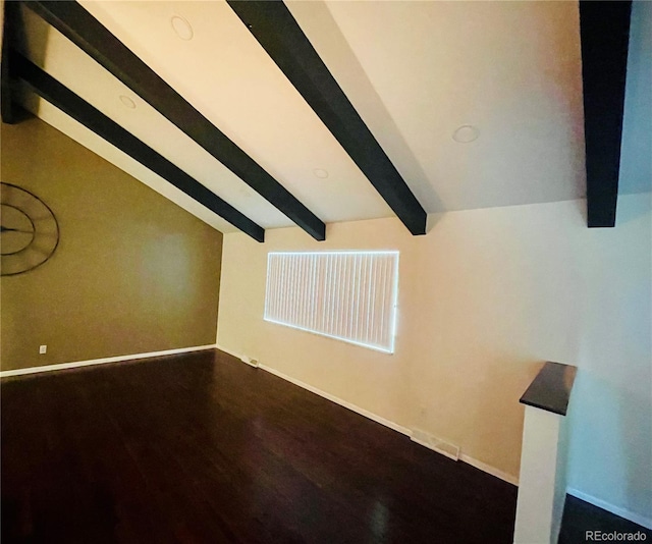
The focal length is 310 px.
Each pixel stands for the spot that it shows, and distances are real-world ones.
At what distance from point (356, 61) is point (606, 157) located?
1.48 m

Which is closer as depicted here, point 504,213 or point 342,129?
point 342,129

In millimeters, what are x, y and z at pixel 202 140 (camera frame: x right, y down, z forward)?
(-1145, -1220, 2867)

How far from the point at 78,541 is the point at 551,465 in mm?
2422

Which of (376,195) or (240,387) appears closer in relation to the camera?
(376,195)

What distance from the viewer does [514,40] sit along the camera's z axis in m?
1.50

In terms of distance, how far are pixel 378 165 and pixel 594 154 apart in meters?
1.30

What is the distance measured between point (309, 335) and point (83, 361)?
3.33 metres

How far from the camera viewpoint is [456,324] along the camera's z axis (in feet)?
9.16

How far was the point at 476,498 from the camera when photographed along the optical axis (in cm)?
220

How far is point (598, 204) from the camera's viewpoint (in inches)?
78.4

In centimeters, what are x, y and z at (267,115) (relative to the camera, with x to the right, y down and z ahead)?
(-48, -128, 253)

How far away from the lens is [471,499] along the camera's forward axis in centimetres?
219

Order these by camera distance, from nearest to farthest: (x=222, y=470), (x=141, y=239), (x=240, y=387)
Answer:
(x=222, y=470)
(x=240, y=387)
(x=141, y=239)

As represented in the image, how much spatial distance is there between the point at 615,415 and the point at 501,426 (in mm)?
732

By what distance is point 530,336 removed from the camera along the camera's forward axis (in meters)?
2.41

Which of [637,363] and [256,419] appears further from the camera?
[256,419]

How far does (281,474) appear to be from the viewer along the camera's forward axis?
234 centimetres

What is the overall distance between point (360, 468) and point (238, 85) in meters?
3.11

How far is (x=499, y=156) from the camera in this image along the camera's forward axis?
2.15 m

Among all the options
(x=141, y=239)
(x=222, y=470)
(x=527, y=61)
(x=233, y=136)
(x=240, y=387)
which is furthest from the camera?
(x=141, y=239)

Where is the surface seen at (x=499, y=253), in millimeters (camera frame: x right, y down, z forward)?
(1446, -157, 2580)

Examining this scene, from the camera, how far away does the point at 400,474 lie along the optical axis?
2.43 meters
